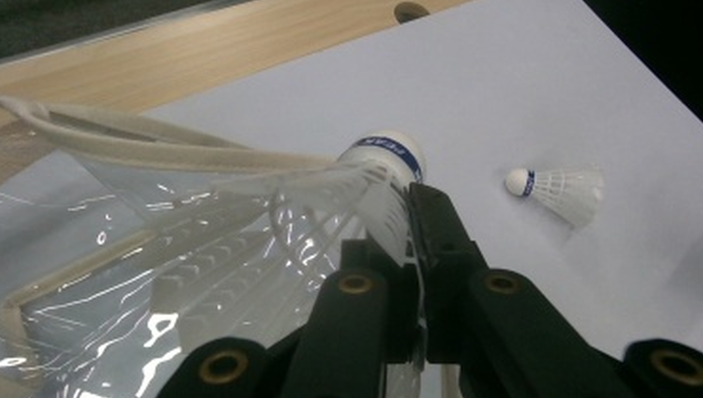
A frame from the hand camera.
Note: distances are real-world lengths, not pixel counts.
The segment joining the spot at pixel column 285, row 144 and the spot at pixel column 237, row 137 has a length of 4.0 centimeters.
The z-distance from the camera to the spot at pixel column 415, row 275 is 8.4 centimeters.
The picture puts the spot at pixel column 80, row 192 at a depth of 30.4 centimeters.
